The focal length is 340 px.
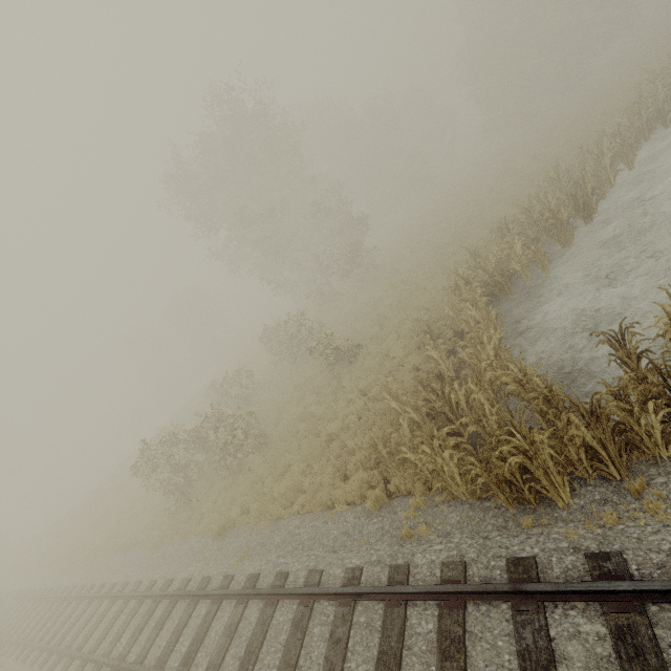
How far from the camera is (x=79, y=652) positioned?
983cm

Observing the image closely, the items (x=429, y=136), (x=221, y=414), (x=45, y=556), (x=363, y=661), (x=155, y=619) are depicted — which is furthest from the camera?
(x=429, y=136)

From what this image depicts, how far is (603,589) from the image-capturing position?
3.94 metres

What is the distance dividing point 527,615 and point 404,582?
1964 millimetres

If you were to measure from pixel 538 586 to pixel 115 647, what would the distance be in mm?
11437

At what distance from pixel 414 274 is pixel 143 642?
19561mm

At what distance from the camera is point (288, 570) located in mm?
7562

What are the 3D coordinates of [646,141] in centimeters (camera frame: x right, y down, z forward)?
(1467, -918, 1584)

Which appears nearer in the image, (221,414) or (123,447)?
(221,414)

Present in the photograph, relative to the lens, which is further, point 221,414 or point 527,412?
point 221,414

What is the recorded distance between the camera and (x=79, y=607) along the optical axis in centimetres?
1273

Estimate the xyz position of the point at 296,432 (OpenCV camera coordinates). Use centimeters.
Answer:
(-166, 410, 1419)

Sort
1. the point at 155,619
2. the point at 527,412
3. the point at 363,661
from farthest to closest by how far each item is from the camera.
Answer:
the point at 155,619 > the point at 527,412 > the point at 363,661

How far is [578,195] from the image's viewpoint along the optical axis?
496 inches

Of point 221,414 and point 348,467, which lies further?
point 221,414

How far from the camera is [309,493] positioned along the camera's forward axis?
32.0 feet

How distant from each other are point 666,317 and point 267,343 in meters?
20.5
